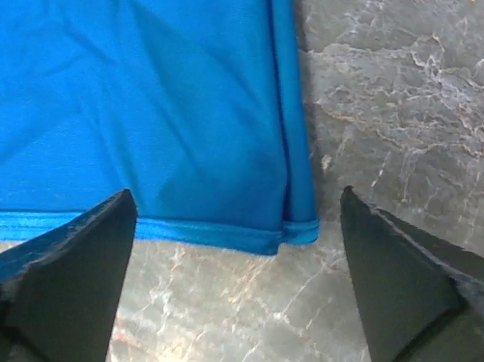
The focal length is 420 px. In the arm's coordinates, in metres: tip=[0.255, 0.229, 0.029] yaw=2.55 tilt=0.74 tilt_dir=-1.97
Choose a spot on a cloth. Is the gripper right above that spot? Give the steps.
Cloth: at (65, 52)
Going straight down, the gripper lands at: (242, 192)
Error right in the picture ≈ -0.076 m
Error up in the picture ≈ 0.055 m
Picture right, in the arm's axes = (cos(yaw), sin(yaw)) = (cos(2.55), sin(2.55)) = (-0.830, 0.558)
Picture up, in the arm's axes = (-sin(yaw), cos(yaw)) = (-0.558, -0.830)
Move = error right * picture right + error up * picture up = -0.076 * (-0.830, 0.558) + 0.055 * (-0.558, -0.830) = (0.032, -0.088) m
New position = tip + move = (0.255, 0.229) + (0.032, -0.088) = (0.287, 0.141) m
Length of the move = sqrt(0.032^2 + (-0.088)^2) = 0.094 m
Lined up (within 0.02 m)? 0.094 >= 0.02, so no
